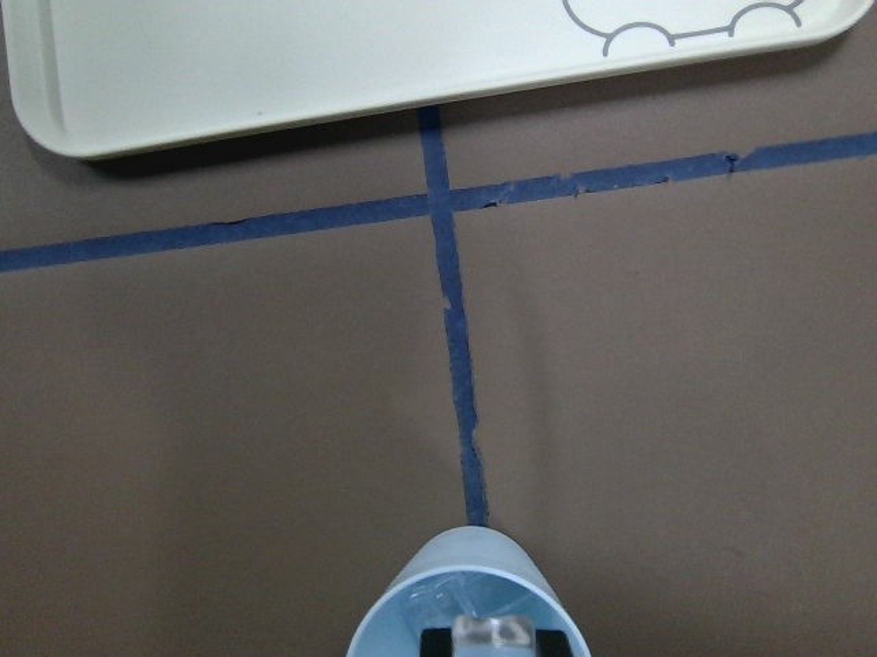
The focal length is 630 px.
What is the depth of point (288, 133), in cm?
28.6
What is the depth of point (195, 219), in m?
0.287
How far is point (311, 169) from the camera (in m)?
0.284
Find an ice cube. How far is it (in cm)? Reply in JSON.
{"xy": [493, 633], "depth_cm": 15.8}
